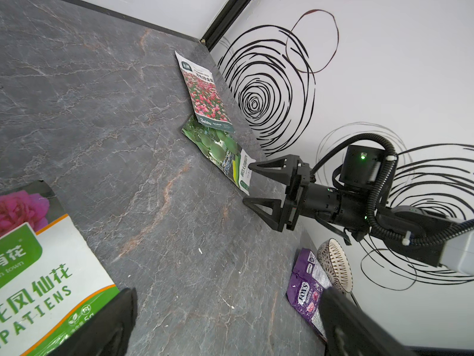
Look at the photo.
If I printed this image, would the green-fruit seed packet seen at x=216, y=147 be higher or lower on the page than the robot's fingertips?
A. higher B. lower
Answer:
A. higher
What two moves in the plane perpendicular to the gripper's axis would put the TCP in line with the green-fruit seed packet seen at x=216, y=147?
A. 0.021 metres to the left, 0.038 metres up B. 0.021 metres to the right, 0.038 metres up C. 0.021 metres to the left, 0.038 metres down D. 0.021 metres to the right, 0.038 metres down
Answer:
C. 0.021 metres to the left, 0.038 metres down
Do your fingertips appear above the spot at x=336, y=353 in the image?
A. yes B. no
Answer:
A. yes
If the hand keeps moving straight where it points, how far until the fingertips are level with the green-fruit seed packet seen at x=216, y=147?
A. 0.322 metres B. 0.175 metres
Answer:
A. 0.322 metres
